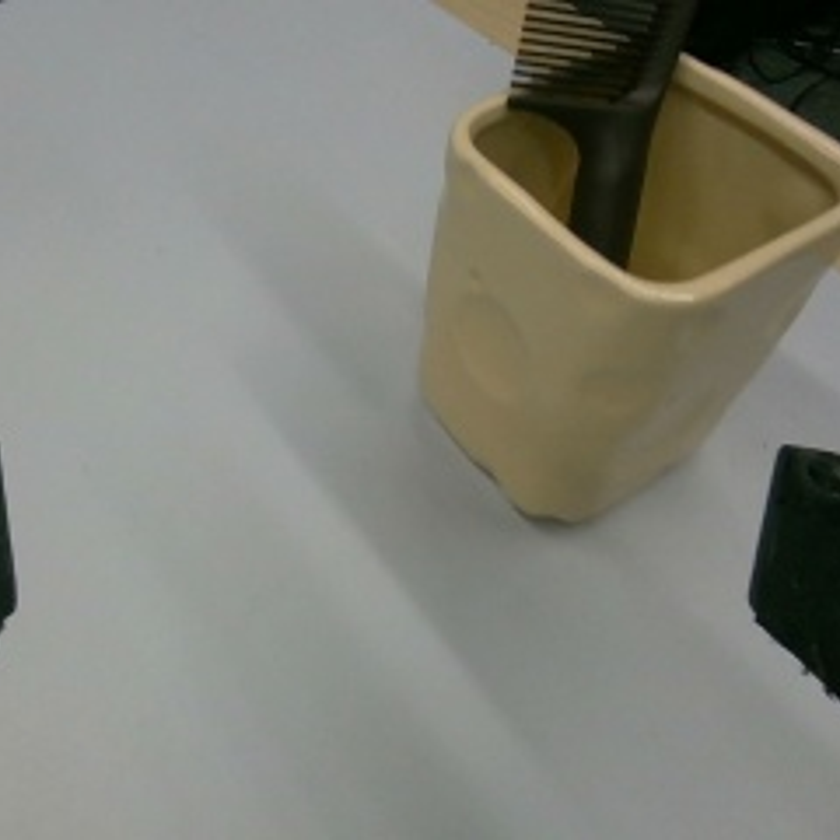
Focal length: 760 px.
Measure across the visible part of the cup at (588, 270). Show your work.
True span: about 12.8 cm
Edges: (461, 446), (729, 78)
Apparent span = sqrt((729 - 461)^2 + (446 - 78)^2) = 455 px
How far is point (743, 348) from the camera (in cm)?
19.5
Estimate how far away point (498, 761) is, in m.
0.21
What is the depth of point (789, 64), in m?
1.55
